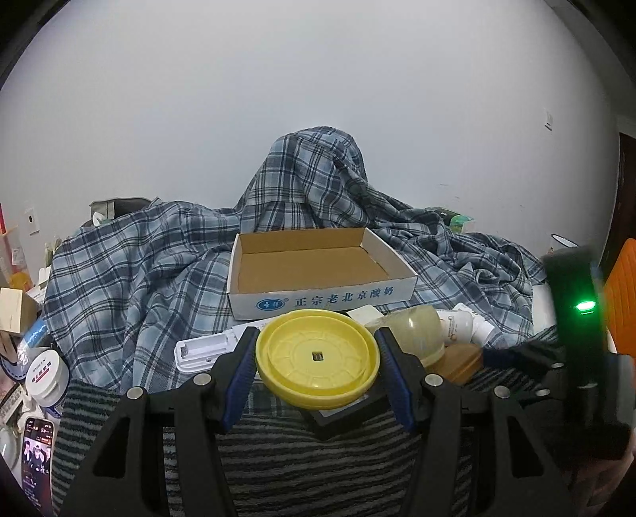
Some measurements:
Point 310,173 and point 421,295: which is further from the camera? Reply in plain English.
=> I'd go with point 310,173.
Point 358,132 and point 196,274: which is further from the camera? Reply in plain English.
=> I'd go with point 358,132.
Guess how far point 505,280 is from the lens. Roughly is fine. Reply in plain English.
=> 34 centimetres from the camera.
Estimate how far from the lens point 514,291 is. Roughly is fine. Reply in plain English.
=> Roughly 31 centimetres.
how far away is point 318,191 from the camera in this shot
Roughly is fine. Reply in plain English.
=> Approximately 43 centimetres.
